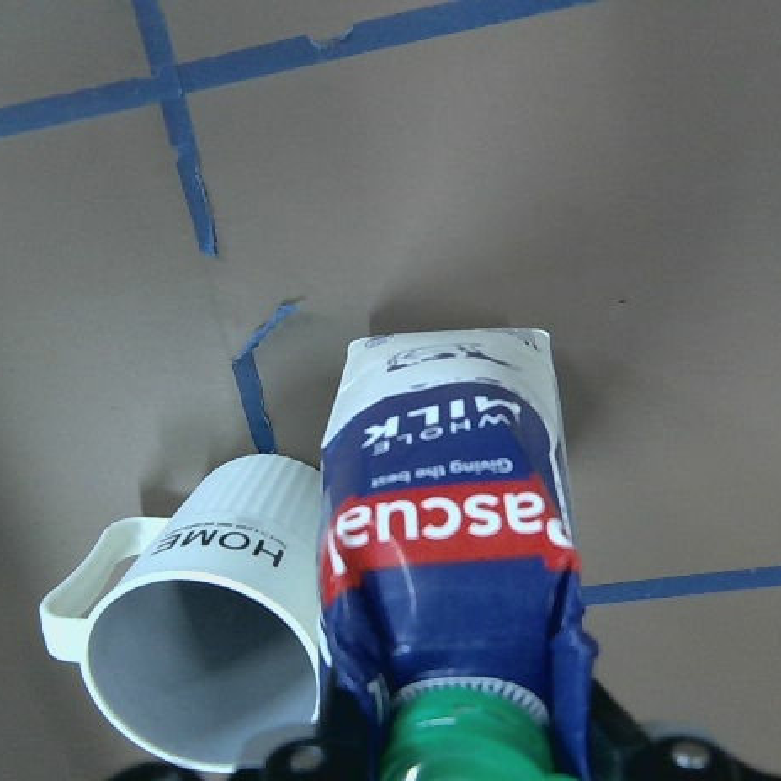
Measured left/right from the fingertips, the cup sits 9.2 cm left.
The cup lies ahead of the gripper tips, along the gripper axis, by 14.9 cm.
